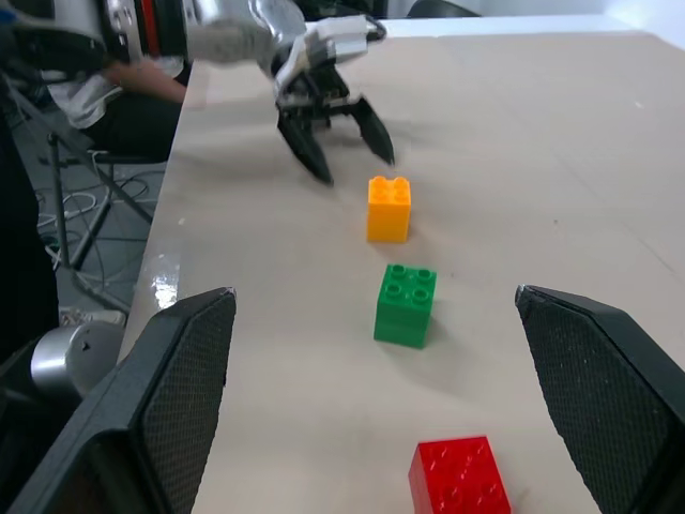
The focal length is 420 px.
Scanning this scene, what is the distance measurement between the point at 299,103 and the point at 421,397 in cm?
27.1

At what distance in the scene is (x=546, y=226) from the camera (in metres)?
0.338

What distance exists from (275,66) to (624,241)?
1.039 feet

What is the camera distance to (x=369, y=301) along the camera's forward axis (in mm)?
282

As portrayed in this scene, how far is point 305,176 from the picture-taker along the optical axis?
15.20 inches

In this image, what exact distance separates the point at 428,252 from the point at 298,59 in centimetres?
18.7

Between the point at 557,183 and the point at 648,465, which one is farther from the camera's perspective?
the point at 557,183

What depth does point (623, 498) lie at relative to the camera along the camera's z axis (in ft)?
0.214

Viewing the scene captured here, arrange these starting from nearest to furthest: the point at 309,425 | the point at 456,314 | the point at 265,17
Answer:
the point at 309,425 < the point at 456,314 < the point at 265,17

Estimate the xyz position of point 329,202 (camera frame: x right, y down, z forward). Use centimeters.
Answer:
(-0.7, -4.5, 35.8)

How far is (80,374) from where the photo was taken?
1.171ft

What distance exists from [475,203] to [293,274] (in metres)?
0.170

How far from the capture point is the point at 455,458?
172 mm

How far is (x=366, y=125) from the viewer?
0.398 meters

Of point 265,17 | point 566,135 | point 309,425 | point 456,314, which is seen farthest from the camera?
point 566,135

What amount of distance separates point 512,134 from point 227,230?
12.47 inches

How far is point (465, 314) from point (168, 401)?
23.8cm

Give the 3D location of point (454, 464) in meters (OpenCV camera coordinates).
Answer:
(0.047, 0.084, 0.170)

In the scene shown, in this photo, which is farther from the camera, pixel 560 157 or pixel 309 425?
pixel 560 157

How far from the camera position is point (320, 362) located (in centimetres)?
24.8

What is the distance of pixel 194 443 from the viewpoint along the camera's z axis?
68 mm

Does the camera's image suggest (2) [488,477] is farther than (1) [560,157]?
No

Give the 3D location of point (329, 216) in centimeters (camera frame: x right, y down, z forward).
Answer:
(-0.7, -3.2, 34.5)
